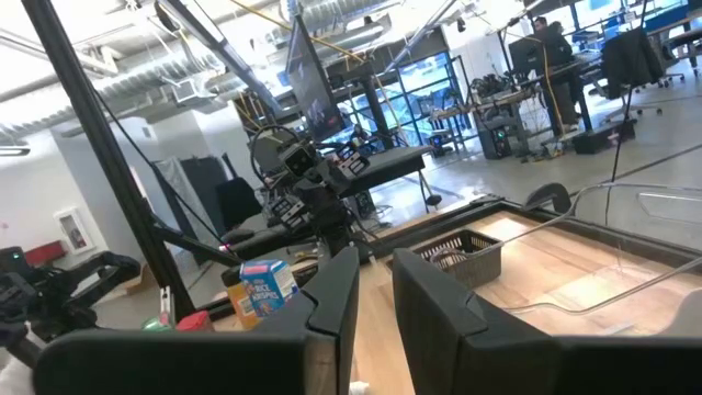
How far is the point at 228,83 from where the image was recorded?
16.100 feet

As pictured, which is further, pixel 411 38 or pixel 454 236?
pixel 411 38

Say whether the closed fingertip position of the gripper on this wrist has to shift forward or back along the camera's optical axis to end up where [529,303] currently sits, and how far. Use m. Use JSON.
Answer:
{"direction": "forward", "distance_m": 0.329}

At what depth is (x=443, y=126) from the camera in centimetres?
532.9

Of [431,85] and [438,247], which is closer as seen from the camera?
[438,247]

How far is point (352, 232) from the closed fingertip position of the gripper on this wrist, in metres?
0.719

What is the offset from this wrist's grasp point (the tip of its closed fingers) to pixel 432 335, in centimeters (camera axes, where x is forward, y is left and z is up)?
(-3.5, -0.7, -1.0)

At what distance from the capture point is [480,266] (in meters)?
0.507

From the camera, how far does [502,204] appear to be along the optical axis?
30.49 inches

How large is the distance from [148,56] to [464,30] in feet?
13.575

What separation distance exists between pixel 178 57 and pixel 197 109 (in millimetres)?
964

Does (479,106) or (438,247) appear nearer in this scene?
(438,247)

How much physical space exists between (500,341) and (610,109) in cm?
531.2

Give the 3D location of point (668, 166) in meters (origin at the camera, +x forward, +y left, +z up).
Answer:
(2.867, -2.603, 0.274)

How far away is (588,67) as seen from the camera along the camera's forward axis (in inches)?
156.08

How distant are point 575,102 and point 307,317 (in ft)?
16.102

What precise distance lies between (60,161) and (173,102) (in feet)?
5.519

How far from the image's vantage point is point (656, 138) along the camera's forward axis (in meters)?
3.559

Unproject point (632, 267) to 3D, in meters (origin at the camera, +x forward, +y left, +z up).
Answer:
(0.432, -0.348, -0.082)

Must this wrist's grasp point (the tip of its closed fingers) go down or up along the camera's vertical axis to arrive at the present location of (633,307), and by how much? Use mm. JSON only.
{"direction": "down", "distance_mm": 94}

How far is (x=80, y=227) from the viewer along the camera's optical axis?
16.031 ft

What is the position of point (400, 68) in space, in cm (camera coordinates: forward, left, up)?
(528.7, -77.7, 195.4)

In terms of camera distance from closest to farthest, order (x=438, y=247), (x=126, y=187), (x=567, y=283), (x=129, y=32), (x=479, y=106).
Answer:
(x=567, y=283)
(x=438, y=247)
(x=126, y=187)
(x=129, y=32)
(x=479, y=106)

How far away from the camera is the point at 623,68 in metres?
3.850

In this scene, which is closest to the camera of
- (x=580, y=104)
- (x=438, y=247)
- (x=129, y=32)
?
(x=438, y=247)

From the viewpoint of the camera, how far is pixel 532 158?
176.06 inches

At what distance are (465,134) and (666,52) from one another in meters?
2.489
